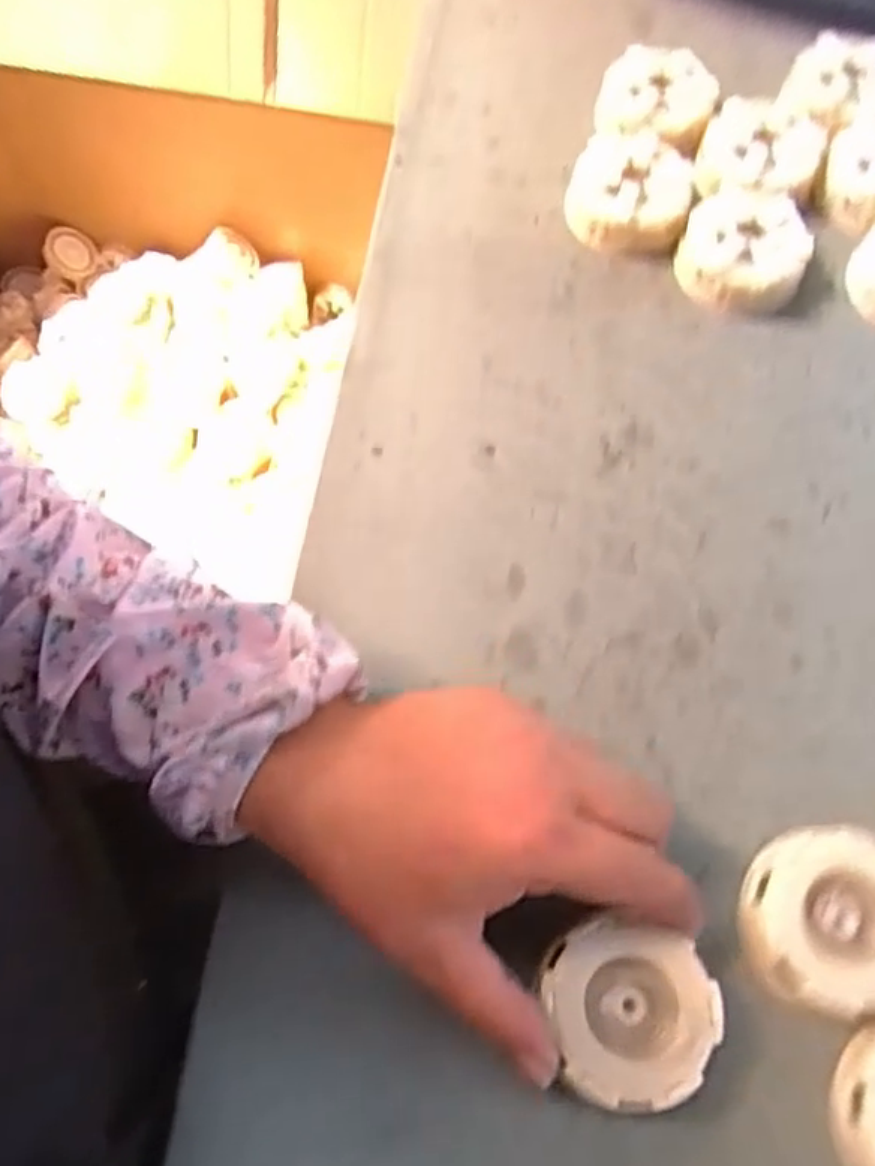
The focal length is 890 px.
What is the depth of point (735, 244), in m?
0.444
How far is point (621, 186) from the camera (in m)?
0.453
